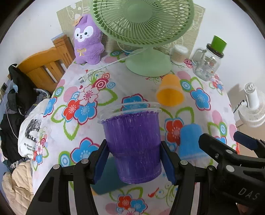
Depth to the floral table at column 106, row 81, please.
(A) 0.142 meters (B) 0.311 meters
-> B
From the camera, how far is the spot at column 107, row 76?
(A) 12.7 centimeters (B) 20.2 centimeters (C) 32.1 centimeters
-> C
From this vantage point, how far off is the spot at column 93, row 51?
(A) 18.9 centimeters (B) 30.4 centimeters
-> B
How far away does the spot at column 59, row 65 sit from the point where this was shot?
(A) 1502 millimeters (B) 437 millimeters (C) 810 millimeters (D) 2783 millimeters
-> B
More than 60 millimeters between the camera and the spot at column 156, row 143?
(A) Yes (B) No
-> A
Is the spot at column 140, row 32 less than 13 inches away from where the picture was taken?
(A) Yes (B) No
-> A
